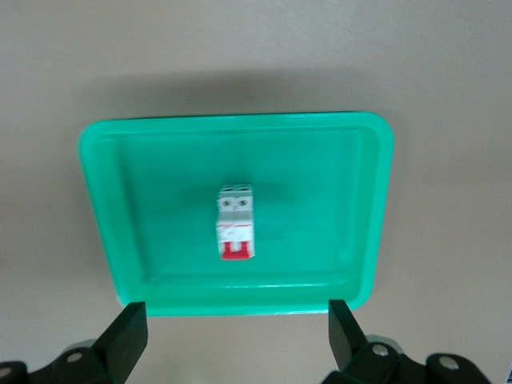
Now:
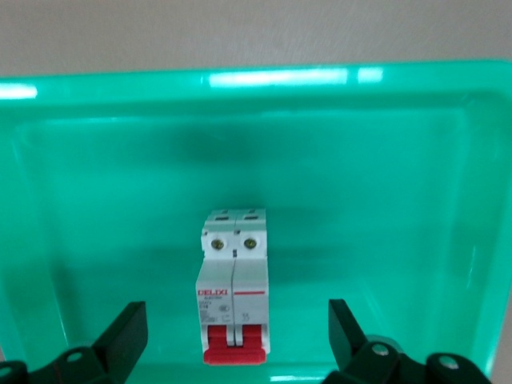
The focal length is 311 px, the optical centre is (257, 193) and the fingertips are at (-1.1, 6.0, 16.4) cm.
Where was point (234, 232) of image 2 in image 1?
[235, 197]
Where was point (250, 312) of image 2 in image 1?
[243, 235]
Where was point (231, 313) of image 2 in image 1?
[234, 235]
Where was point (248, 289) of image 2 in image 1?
[242, 224]
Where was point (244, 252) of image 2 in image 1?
[240, 207]
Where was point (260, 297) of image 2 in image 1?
[248, 227]
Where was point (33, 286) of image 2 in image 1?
[121, 227]
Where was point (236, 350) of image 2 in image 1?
[236, 253]
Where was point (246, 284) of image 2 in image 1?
[241, 221]
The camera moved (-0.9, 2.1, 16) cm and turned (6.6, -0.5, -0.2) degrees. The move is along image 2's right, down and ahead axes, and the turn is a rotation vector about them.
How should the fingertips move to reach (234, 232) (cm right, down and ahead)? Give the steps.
Same point in image 1: (235, 197)
Lens distortion: small
With the camera's turn undone = (235, 197) rotated by (-6.6, 0.5, 0.2) degrees = (237, 233)
Disparity in x = 237 - 234 = 3 px, too small to triangulate
Depth ≈ 16.7 cm
Right of the camera = (x - centre x) × depth / focal length = (234 - 257) × 16.7 / 311 = -1.2 cm
Down from the camera = (y - centre y) × depth / focal length = (232 - 193) × 16.7 / 311 = 2.1 cm
From the fingertips = (right, down, depth) - fingertips = (-1.2, 2.1, 16.7) - (-1.1, 6.0, 16.4) = (-0.1, -3.9, 0.3) cm
Would the fingertips close on that exact spot? no
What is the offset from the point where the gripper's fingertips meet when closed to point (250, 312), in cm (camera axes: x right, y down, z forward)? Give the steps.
Same point in image 1: (243, 235)
Lens distortion: small
With the camera's turn undone = (243, 235) rotated by (-6.6, 0.5, 0.2) degrees = (245, 272)
Disparity in y = 272 - 312 = -40 px
Pixels from centre = 272 - 193 = 79 px
Depth = (focal length × move down - pixels from centre × move ahead) / disparity = (311 × 2.1 - 79 × 16) / (-40) = (653.1 - 1264) / (-40) = -610.9 / (-40) = 15.3 cm
Right of the camera = (x - centre x) × depth / focal length = (250 - 257) × 15.3 / 311 = -0.3 cm
Down from the camera = (y - centre y) × depth / focal length = (312 - 193) × 15.3 / 311 = 5.9 cm
From the fingertips = (right, down, depth) - fingertips = (-0.3, 5.9, 15.3) - (-1.1, 6.0, 16.4) = (0.8, -0.1, -1.1) cm
Would the fingertips close on that exact spot? yes
